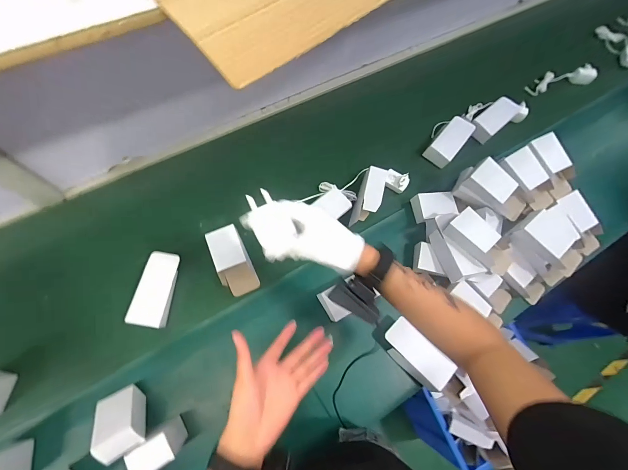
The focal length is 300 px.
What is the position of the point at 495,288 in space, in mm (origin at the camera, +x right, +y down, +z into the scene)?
(397, 118, 666)

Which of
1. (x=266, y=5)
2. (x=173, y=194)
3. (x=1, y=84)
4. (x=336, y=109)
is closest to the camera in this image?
(x=266, y=5)

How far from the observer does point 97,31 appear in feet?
0.973

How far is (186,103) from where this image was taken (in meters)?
0.706

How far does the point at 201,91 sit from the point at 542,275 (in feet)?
2.896

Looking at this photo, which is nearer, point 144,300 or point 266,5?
point 266,5

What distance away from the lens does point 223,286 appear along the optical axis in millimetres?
659

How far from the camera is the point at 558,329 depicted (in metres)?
1.230

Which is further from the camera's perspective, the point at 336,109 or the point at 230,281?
the point at 336,109

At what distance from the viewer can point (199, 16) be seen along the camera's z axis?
299mm

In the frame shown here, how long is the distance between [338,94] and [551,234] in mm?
756

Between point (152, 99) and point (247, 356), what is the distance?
0.601 metres

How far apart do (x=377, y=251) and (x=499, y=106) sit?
752 mm

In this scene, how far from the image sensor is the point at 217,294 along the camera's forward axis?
2.152 feet

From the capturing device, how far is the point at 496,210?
0.683m

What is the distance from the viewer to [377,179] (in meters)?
0.705

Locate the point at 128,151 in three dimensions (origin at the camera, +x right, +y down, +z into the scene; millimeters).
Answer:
(-437, -196, 717)

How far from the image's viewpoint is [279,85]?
79.6 centimetres

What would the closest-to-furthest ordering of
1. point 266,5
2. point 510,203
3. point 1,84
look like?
point 266,5, point 1,84, point 510,203

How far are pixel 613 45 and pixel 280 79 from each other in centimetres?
119.1

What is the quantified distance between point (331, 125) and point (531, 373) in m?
0.951

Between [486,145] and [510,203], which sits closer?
[510,203]

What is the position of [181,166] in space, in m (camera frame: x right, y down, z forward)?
(-0.345, -0.178, 0.789)
